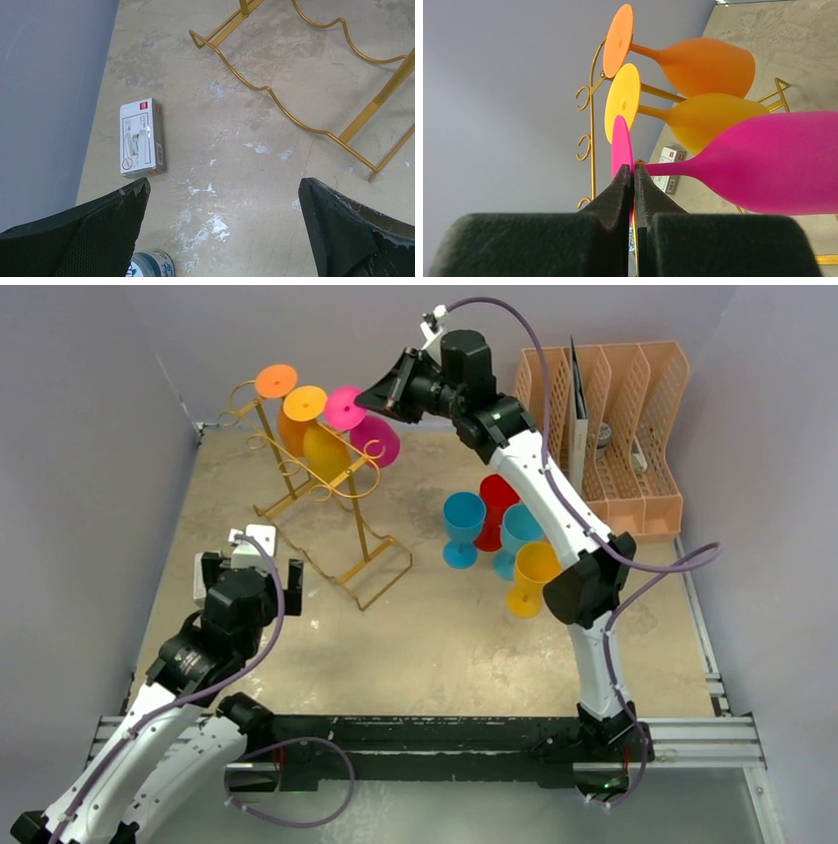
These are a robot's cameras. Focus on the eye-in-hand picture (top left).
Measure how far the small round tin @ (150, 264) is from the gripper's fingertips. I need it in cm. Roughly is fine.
20
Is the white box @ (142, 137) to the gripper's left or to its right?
left
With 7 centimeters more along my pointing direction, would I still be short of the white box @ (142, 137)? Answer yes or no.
Yes.
